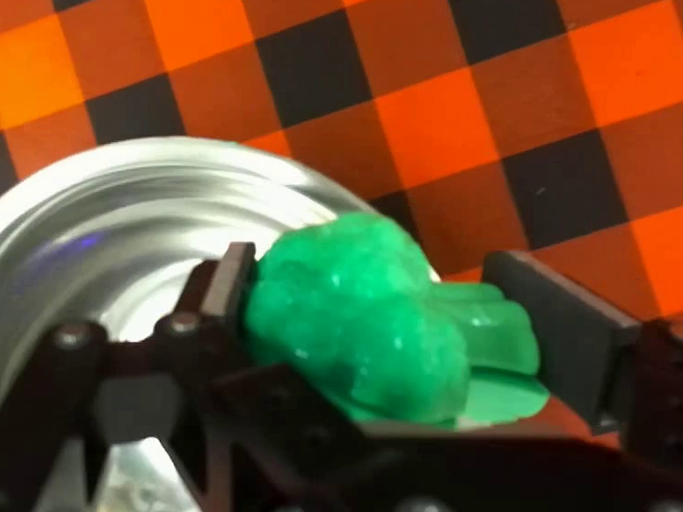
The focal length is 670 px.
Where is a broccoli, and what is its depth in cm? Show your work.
Position in the image: (361, 317)
Endpoints: (265, 254), (530, 416)
Apparent size = √((530 - 265)² + (416 - 254)²) = 311 px
Physical size ≈ 6.9 cm
Depth = focal length × physical size / apparent size = 670 × 6.9 / 311 = 14.9 cm
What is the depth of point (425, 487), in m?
0.077
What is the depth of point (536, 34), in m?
0.282
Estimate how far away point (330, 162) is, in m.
0.296
